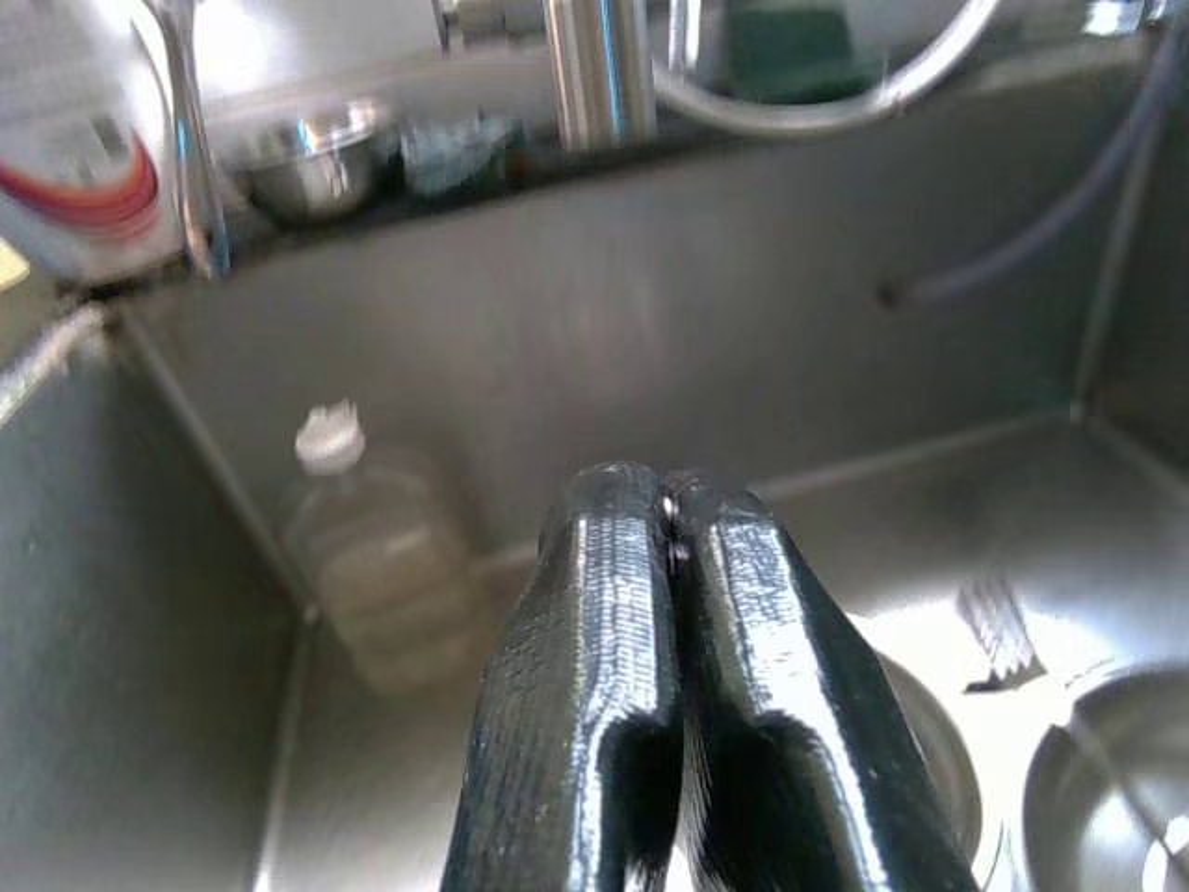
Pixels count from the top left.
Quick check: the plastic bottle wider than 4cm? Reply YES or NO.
YES
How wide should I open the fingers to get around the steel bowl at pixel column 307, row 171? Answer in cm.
6.3cm
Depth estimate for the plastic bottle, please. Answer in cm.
34.9cm
